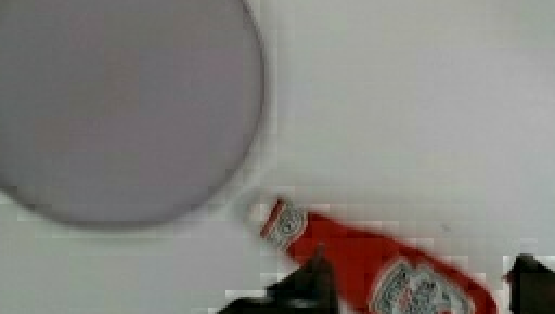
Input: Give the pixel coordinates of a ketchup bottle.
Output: 380,284
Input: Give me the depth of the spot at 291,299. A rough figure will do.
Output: about 13 cm
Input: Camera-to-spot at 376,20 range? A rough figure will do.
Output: about 52 cm
